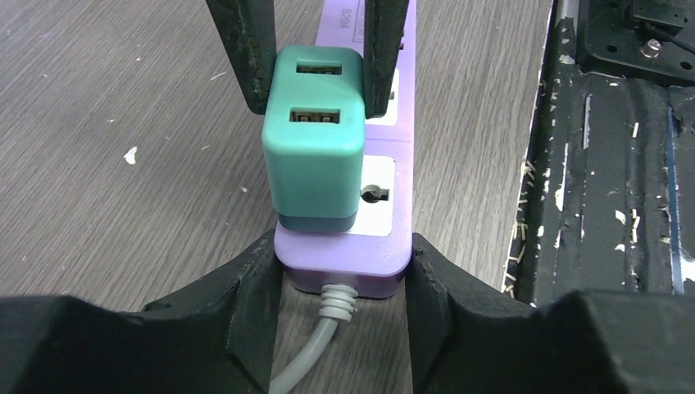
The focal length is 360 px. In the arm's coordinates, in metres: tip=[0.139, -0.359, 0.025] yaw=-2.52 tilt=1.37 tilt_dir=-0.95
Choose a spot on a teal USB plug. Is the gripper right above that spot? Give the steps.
Teal USB plug: pixel (315, 111)
Going straight down, the gripper lands at: (341, 241)
Offset right in the picture ≈ -0.005 m
Offset up in the picture ≈ 0.007 m
Picture right, in the arm's axes = (cos(yaw), sin(yaw)) = (cos(-2.52), sin(-2.52)) = (-0.813, -0.582)
Picture up, in the arm's axes = (-sin(yaw), cos(yaw)) = (0.582, -0.813)
Move = offset right × picture right + offset up × picture up = -0.005 × (-0.813, -0.582) + 0.007 × (0.582, -0.813) = (0.008, -0.003) m
New position = tip + move = (0.139, -0.359) + (0.008, -0.003) = (0.147, -0.362) m
Length of the move = √(0.008² + (-0.003)²) = 0.009 m
Lined up (within 0.02 m)? 0.009 < 0.02, so yes
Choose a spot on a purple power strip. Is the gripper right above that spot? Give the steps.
Purple power strip: pixel (361, 262)
Going straight down, the gripper lands at: (341, 241)
Offset right in the picture ≈ 0.007 m
Offset up in the picture ≈ -0.017 m
Picture right, in the arm's axes = (cos(yaw), sin(yaw)) = (cos(-2.52), sin(-2.52)) = (-0.813, -0.582)
Picture up, in the arm's axes = (-sin(yaw), cos(yaw)) = (0.582, -0.813)
Move = offset right × picture right + offset up × picture up = 0.007 × (-0.813, -0.582) + (-0.017) × (0.582, -0.813) = (-0.016, 0.010) m
New position = tip + move = (0.139, -0.359) + (-0.016, 0.010) = (0.123, -0.349) m
Length of the move = √((-0.016)² + 0.010²) = 0.019 m
Lined up (within 0.02 m)? 0.019 < 0.02, so yes
